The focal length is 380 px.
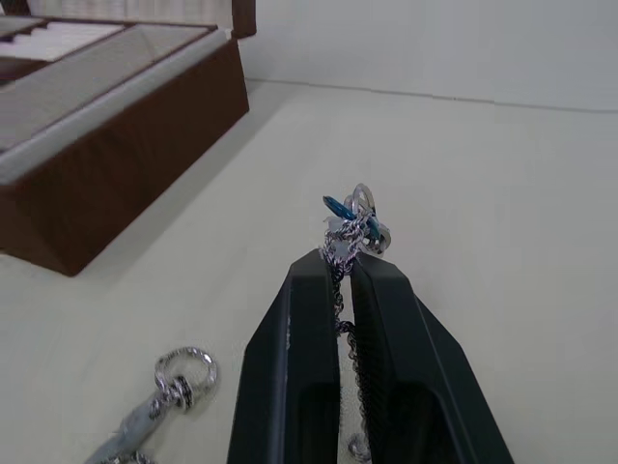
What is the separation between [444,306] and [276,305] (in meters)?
0.088

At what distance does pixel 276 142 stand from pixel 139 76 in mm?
86

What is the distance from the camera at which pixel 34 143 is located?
0.145 meters

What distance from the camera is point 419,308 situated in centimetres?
7.1

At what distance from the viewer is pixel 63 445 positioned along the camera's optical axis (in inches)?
4.53

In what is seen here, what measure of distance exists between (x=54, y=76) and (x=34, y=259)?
100 mm

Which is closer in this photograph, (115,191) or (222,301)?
(222,301)

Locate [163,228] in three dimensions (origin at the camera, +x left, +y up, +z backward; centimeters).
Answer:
(7.1, 0.2, -18.8)

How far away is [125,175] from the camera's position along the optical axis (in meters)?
0.183

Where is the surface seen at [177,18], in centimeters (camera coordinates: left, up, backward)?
(9.4, 15.5, -27.0)

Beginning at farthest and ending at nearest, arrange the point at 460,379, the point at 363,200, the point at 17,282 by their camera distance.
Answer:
the point at 17,282, the point at 363,200, the point at 460,379

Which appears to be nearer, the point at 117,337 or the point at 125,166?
the point at 117,337

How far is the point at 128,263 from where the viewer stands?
172 millimetres

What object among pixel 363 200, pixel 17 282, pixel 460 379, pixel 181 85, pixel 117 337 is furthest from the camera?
pixel 181 85

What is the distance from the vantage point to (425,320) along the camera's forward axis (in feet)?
0.228

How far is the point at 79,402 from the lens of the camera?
0.408ft

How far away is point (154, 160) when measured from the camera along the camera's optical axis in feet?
0.651

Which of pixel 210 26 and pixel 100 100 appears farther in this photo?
pixel 210 26

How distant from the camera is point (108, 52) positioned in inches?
8.70

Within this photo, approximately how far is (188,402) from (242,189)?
115mm

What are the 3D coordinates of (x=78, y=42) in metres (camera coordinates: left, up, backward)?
(0.147, 0.124, -0.241)

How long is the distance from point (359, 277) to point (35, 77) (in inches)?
8.43

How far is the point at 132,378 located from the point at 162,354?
12 mm
